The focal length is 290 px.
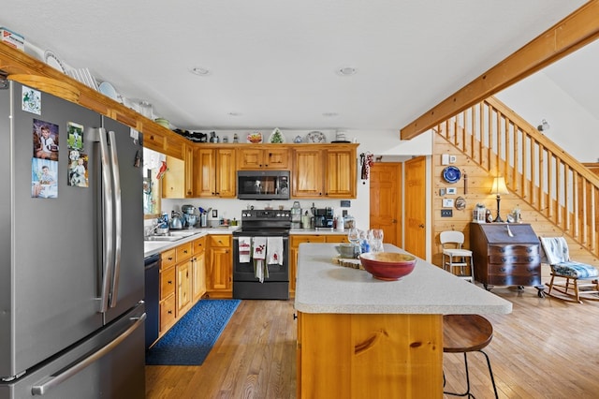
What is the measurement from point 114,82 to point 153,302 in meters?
2.07

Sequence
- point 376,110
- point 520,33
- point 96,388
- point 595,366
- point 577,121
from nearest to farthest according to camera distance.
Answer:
point 96,388 → point 520,33 → point 595,366 → point 376,110 → point 577,121

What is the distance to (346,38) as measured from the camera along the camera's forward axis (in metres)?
2.02

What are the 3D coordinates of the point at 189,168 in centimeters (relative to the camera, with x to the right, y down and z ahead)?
(-157, -45, 412)

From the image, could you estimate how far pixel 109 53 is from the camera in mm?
2229

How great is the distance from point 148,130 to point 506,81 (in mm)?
3354

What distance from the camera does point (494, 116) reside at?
4762 mm

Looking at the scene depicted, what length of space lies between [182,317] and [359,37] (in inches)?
126

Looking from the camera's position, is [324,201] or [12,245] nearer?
[12,245]

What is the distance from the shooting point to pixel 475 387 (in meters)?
2.05

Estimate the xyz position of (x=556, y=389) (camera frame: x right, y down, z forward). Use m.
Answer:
(1.81, 1.33, 2.04)

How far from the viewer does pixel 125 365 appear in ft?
5.22

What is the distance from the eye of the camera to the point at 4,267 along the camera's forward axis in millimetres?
1035

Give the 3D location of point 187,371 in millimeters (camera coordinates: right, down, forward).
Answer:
(-868, 1332, 2244)

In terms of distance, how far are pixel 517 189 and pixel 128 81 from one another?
17.9ft

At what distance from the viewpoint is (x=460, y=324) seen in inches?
61.9

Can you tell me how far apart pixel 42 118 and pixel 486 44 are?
8.81ft

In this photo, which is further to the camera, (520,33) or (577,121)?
(577,121)

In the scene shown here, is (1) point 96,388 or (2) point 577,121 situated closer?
(1) point 96,388

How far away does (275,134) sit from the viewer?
14.1 ft

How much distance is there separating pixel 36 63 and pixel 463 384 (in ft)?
11.8

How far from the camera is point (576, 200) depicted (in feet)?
14.2

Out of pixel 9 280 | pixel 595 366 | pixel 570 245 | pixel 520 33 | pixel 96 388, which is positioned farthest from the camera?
pixel 570 245
